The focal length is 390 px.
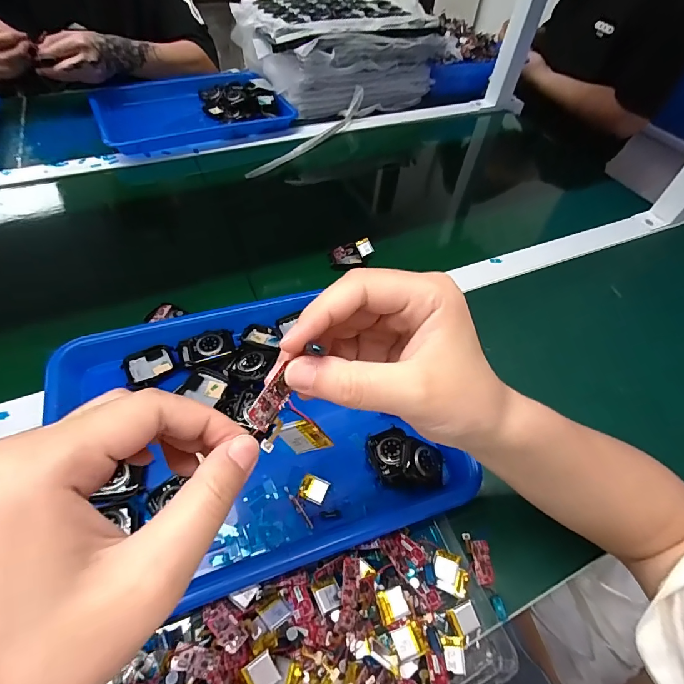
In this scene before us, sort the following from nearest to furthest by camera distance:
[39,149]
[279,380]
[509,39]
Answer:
[279,380] < [39,149] < [509,39]

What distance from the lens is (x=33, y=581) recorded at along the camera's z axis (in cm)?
10.0

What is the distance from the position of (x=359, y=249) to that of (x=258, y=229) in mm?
630

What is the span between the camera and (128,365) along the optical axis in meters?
0.37

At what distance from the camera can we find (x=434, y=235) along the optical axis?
3.368ft

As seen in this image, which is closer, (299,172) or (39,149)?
(39,149)

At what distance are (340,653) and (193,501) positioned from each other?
0.670ft

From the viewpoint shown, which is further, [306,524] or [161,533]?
[306,524]

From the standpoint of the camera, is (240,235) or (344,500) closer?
(344,500)

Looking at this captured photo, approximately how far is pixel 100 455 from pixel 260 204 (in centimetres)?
100.7

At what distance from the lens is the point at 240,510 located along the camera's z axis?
305mm

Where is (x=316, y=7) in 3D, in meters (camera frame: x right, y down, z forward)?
(-0.048, -0.623, 0.727)

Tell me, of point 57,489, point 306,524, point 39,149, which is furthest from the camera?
point 39,149

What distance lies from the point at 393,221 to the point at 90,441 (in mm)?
1978

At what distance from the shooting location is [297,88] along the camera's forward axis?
0.70 m

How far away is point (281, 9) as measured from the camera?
730 millimetres

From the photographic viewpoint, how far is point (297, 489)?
1.035ft

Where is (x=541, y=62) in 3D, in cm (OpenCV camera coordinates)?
(45.3, -63.5, 88.5)

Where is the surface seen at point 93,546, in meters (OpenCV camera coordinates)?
(-0.070, 0.058, 0.110)

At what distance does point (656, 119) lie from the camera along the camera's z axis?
0.91 metres

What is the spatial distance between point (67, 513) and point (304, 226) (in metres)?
1.04

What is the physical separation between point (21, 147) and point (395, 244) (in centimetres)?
79.7

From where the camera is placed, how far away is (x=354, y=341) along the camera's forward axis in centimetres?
21.1
